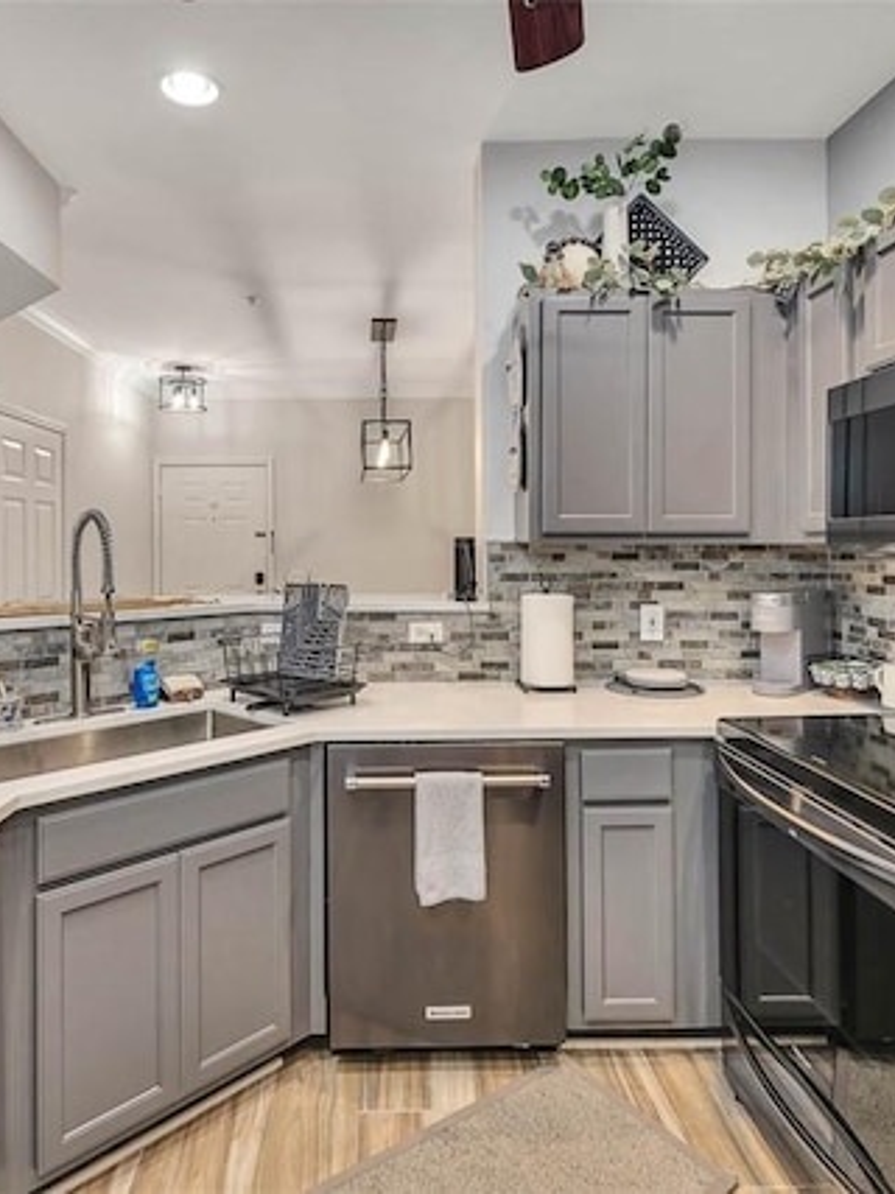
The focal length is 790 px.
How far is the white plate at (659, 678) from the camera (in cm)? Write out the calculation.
Edges: (618, 678), (690, 678)
True size ≈ 22.7 cm
Apparent size = 690 − 618 = 72 px
Distance from the camera = focal length × true size / apparent size = 790 × 22.7 / 72 = 249.1 cm
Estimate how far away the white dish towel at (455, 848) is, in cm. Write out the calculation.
Edges: (451, 771), (451, 902)
True size ≈ 34.0 cm
Apparent size = 902 − 771 = 131 px
Distance from the camera = focal length × true size / apparent size = 790 × 34.0 / 131 = 205.0 cm
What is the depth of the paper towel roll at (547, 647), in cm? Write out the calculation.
Edges: (547, 592), (547, 691)
True size ≈ 31.8 cm
Apparent size = 691 − 592 = 99 px
Distance from the camera = focal length × true size / apparent size = 790 × 31.8 / 99 = 253.8 cm
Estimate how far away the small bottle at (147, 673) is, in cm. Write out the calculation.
Edges: (142, 639), (147, 708)
True size ≈ 19.9 cm
Apparent size = √((147 − 142)² + (708 − 639)²) = 69 px
Distance from the camera = focal length × true size / apparent size = 790 × 19.9 / 69 = 227.8 cm
